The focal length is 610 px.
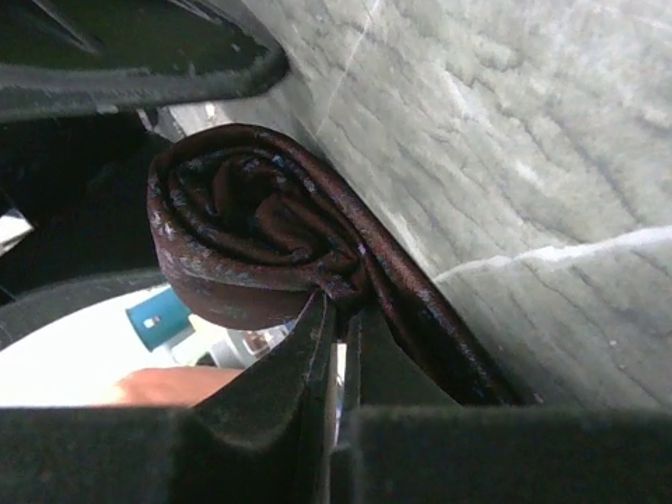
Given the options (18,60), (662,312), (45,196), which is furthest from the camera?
(45,196)

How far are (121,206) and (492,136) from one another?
15.0 cm

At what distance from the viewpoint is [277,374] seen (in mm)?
92

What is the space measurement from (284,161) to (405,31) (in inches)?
2.77

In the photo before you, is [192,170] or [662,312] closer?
[662,312]

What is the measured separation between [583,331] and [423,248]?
0.135 feet

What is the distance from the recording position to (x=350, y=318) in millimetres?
126

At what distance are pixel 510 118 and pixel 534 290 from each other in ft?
0.090

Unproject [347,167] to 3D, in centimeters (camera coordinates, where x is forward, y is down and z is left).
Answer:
(13.0, -1.8, -0.3)

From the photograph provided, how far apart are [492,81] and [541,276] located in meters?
0.028

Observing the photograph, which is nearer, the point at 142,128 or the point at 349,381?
the point at 349,381

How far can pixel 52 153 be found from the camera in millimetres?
189

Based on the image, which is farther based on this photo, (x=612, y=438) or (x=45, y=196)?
(x=45, y=196)

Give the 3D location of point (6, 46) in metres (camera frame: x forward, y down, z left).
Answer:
(0.127, -0.042, 0.068)

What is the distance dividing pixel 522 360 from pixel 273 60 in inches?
2.99

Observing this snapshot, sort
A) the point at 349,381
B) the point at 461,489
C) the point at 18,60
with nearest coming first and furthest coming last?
the point at 461,489, the point at 349,381, the point at 18,60

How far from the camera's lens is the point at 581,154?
59 millimetres

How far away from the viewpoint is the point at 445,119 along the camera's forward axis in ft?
0.264

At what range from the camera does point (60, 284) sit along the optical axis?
0.182 m

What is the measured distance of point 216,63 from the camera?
0.122 metres

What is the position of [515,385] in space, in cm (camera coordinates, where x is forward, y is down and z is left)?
(10.9, 2.4, -3.2)

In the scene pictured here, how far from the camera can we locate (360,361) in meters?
0.097

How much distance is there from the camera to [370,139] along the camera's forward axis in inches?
4.27
